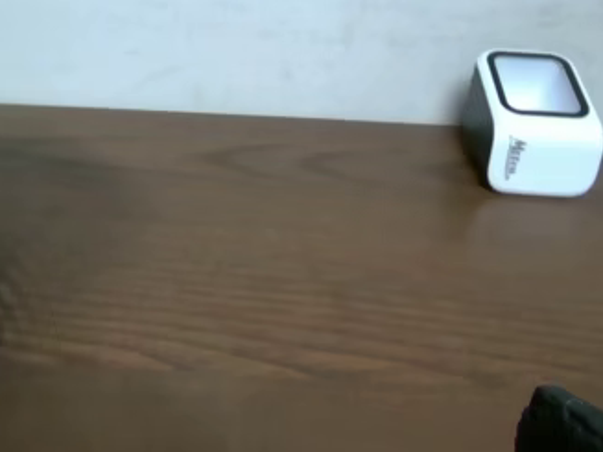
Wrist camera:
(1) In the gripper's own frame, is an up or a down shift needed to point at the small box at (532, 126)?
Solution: Down.
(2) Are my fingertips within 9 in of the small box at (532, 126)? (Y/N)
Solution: N.
